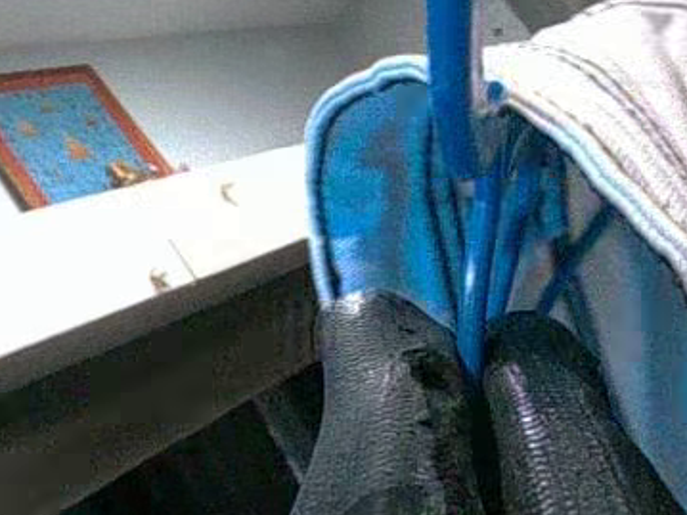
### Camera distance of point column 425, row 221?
Estimated at 0.114 m.

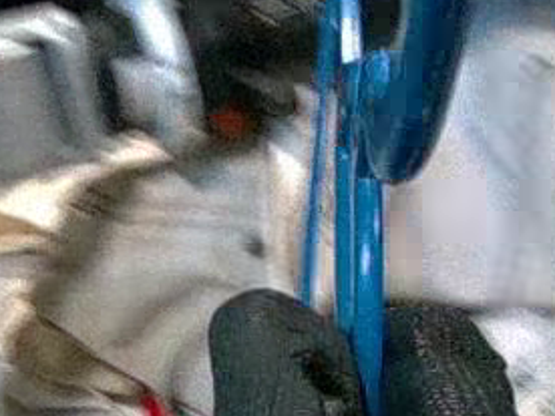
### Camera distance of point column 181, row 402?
Estimated at 0.341 m.

